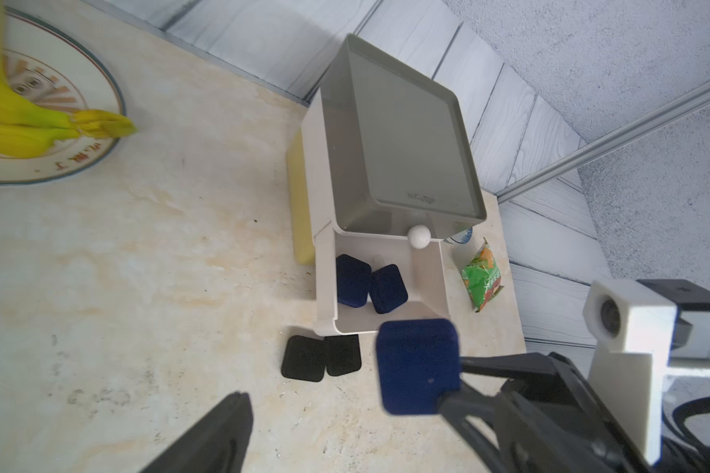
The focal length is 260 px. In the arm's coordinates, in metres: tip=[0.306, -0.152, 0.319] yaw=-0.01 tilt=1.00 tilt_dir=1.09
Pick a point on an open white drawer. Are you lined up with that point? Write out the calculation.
Open white drawer: at (429, 282)
Spot straight below the gripper: (224, 372)
Error right in the picture ≈ 0.256 m
Error up in the picture ≈ 0.118 m
Picture right, in the arm's axes = (cos(yaw), sin(yaw)) = (cos(-0.01), sin(-0.01)) = (1.000, -0.010)
Picture up, in the arm's axes = (-sin(yaw), cos(yaw)) = (0.010, 1.000)
Move = error right × picture right + error up × picture up = 0.256 × (1.000, -0.010) + 0.118 × (0.010, 1.000) = (0.257, 0.115) m
New position = tip + move = (0.306, -0.152) + (0.257, 0.115) = (0.563, -0.037) m
Length of the move = √(0.257² + 0.115²) = 0.282 m
Lined up (within 0.02 m)? 0.282 ≥ 0.02, so no
